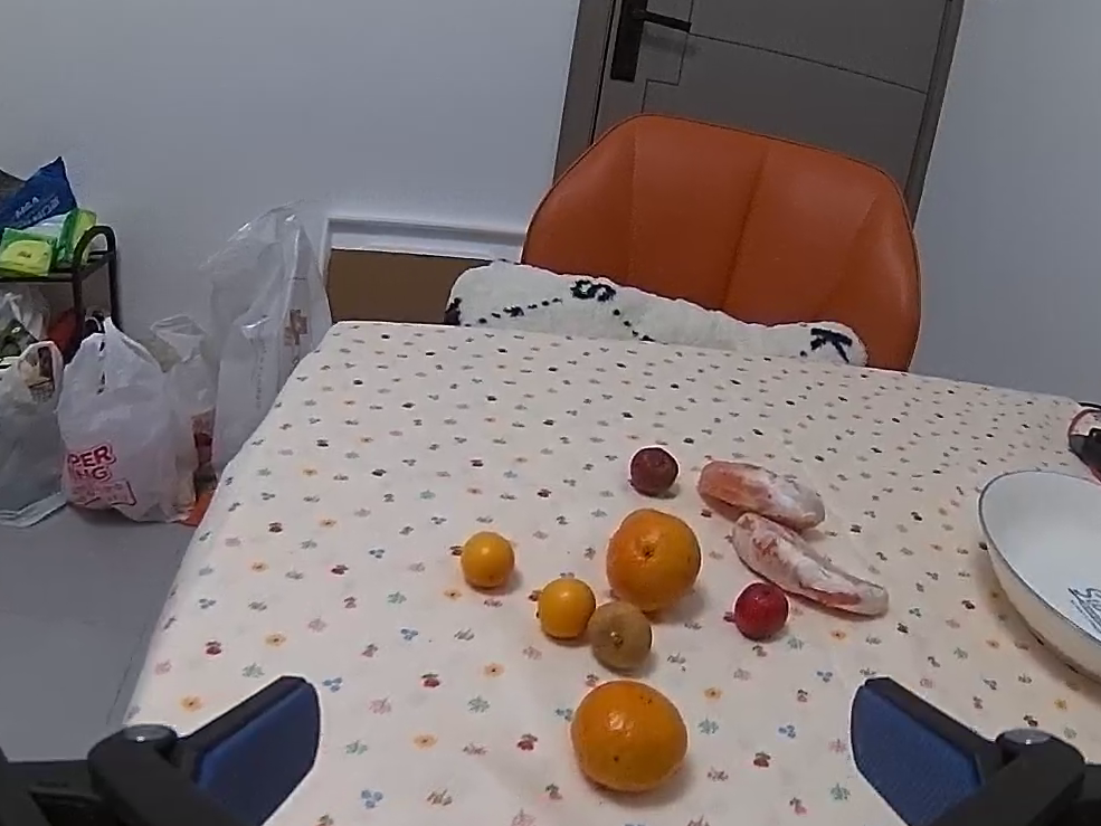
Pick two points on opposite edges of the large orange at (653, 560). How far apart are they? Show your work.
Real span ≈ 4.1 cm
Opposite edges: (611, 540), (695, 580)
Span in pixels = √((695 - 611)² + (580 - 540)²) = 93 px
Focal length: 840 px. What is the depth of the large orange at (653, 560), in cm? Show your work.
Depth = focal length × real span / span in pixels = 840 × 4.1 / 93 = 37.0 cm
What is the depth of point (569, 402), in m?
0.553
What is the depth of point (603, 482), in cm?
46.7
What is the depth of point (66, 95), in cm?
145.8
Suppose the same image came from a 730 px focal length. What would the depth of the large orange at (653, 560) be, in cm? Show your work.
Depth = focal length × real span / span in pixels = 730 × 4.1 / 93 = 32.2 cm
